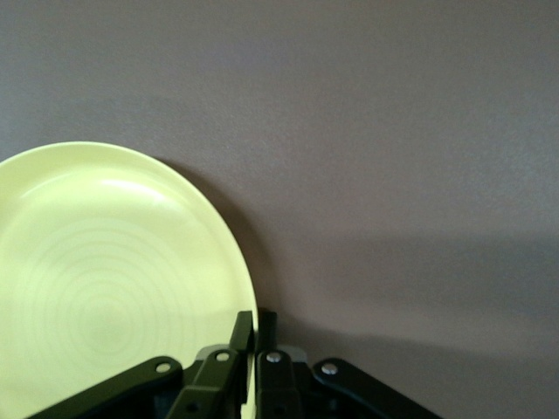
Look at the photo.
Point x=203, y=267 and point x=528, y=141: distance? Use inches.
6.0 in

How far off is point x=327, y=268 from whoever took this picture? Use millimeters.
156 mm

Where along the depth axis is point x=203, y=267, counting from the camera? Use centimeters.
15.9 cm

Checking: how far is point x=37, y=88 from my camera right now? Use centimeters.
18.1 cm

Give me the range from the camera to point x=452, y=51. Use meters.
0.144 m

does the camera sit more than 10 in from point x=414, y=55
No

